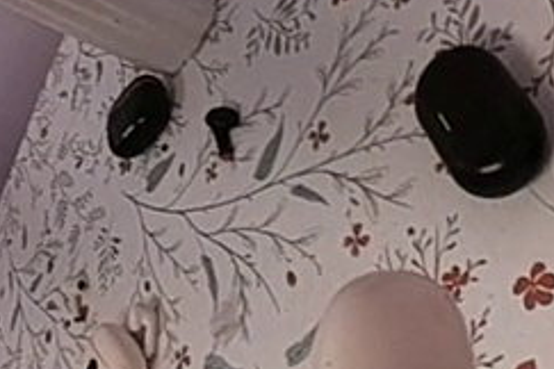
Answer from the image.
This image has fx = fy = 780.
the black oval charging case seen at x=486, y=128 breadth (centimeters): 4
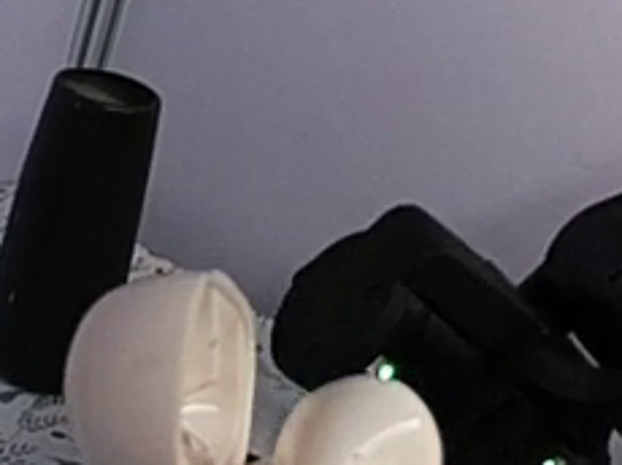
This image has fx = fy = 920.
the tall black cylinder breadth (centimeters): 8
